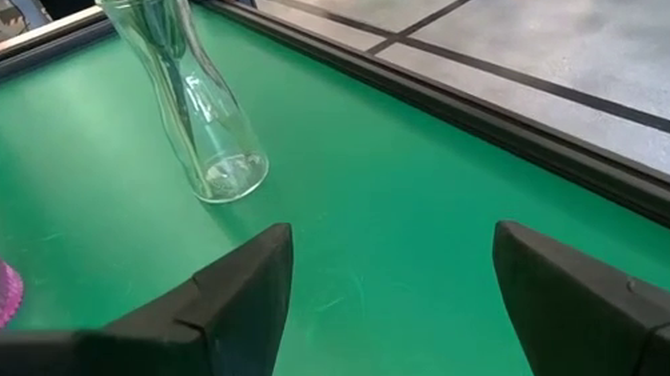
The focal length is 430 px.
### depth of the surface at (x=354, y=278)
9.6 inches

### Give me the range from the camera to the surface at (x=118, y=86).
18.7 inches

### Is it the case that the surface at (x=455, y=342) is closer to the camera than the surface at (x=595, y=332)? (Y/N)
N

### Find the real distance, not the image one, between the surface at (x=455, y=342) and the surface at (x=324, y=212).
4.5 inches

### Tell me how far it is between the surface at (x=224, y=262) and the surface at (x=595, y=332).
2.5 inches

